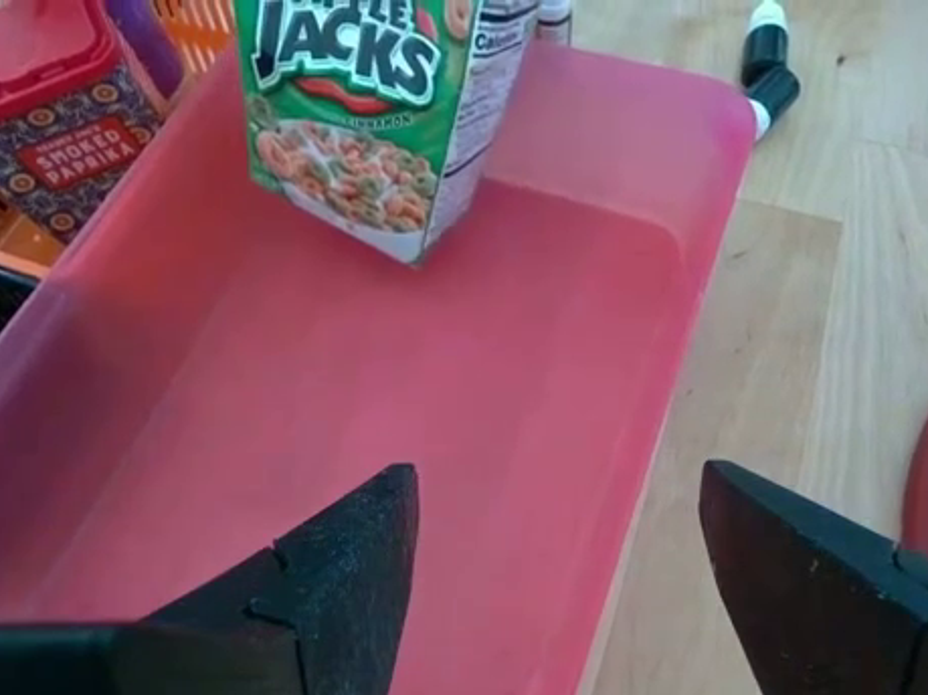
Horizontal alignment with the red spice tin located at (x=37, y=93) requires moving which way, left or right?
left
With a tolerance of 5 centimetres, is the gripper pointed at the pink tray located at (x=231, y=362)? Write 1 for yes and 0 for no.
0
how far in front of the tool tip is the pink tray located at (x=231, y=362), along the approach
Answer in centimeters. Digits only.
14.2
Distance from the jaw tips to the red spice tin located at (x=37, y=93) along the approach axis? Answer in centimeters. Digits only.
13.2
